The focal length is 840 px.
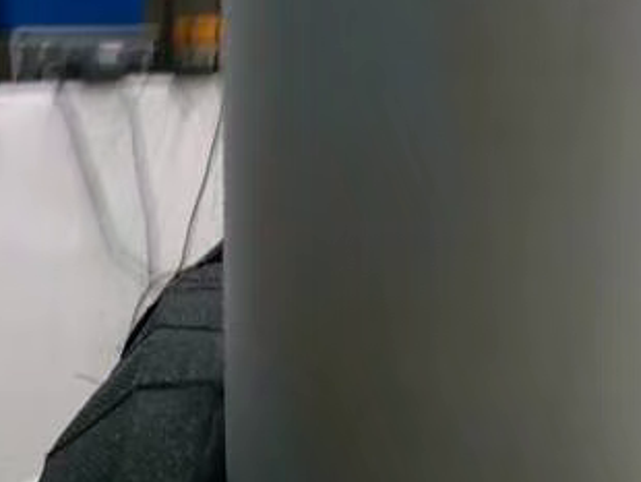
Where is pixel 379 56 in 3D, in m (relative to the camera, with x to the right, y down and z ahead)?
(0.004, -0.012, 0.055)

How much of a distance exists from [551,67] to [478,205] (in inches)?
0.41

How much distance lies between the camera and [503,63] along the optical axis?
5.4 centimetres

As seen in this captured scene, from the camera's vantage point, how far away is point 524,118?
0.181 feet

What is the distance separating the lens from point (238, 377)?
0.062m

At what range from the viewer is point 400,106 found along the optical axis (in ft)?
0.183

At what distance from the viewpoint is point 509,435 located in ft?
0.188

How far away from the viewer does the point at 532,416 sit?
0.188 feet

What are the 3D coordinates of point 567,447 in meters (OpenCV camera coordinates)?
(0.017, 0.014, 0.058)

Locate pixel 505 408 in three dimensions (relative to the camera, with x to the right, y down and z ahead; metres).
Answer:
(0.013, 0.011, 0.057)

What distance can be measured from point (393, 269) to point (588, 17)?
0.021m

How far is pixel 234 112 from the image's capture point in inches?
2.45

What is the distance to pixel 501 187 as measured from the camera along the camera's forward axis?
56mm

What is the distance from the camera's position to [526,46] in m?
0.054

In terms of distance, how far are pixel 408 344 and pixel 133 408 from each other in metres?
0.025

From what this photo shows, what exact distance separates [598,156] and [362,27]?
0.060ft
